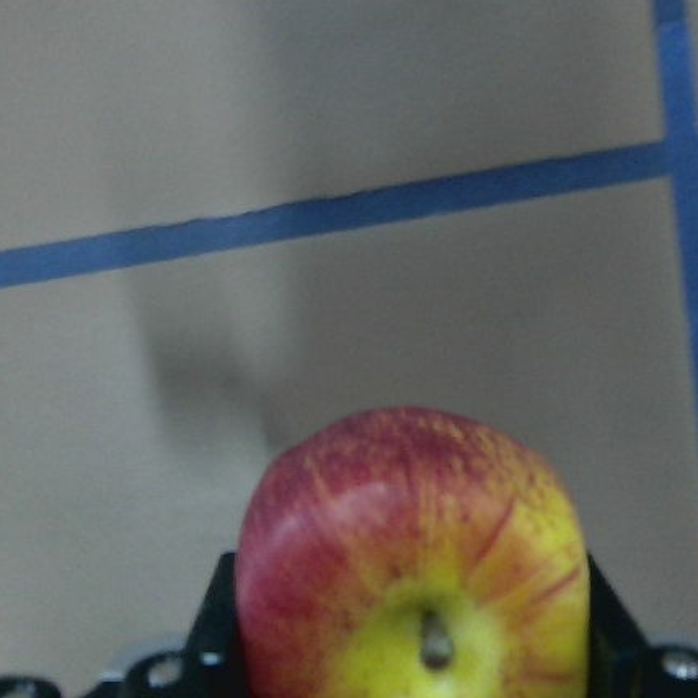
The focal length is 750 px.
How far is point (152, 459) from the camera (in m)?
0.21
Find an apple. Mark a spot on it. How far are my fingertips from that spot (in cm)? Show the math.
Where the fingertips would meet: pixel (410, 580), depth ≈ 16.0 cm
Apple: pixel (410, 560), depth ≈ 12.7 cm
Forward = object depth − fingertip depth = 12.7 − 16.0 = -3.3 cm
Right of the fingertips ≈ -0.2 cm
Down from the fingertips ≈ -1.6 cm
Distance = √(forward² + right² + down²) = √((-3.3)² + (-0.2)² + (-1.6)²) = 3.7 cm
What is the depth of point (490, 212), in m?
0.21
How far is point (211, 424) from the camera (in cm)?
21.0
